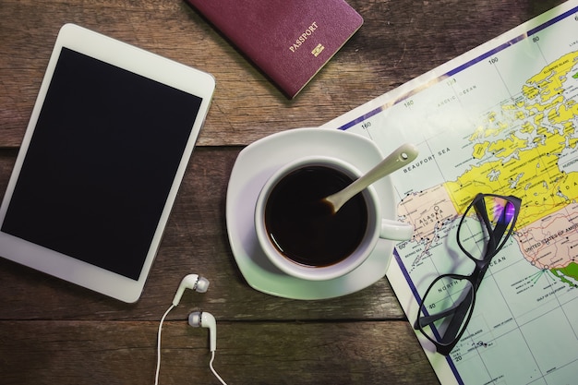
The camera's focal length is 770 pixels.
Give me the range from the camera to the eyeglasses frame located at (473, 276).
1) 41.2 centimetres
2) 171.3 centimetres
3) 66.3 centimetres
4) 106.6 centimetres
3) 66.3 centimetres
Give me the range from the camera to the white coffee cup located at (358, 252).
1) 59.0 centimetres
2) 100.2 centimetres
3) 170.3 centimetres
1) 59.0 centimetres
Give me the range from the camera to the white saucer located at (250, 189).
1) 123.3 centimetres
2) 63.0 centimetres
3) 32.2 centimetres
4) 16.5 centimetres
2) 63.0 centimetres
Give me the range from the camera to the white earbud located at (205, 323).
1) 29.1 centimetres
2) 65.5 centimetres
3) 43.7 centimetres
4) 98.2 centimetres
2) 65.5 centimetres
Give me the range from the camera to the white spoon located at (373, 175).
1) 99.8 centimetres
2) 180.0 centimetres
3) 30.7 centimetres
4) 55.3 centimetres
4) 55.3 centimetres
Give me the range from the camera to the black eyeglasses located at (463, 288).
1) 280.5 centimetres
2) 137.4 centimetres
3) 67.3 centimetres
3) 67.3 centimetres
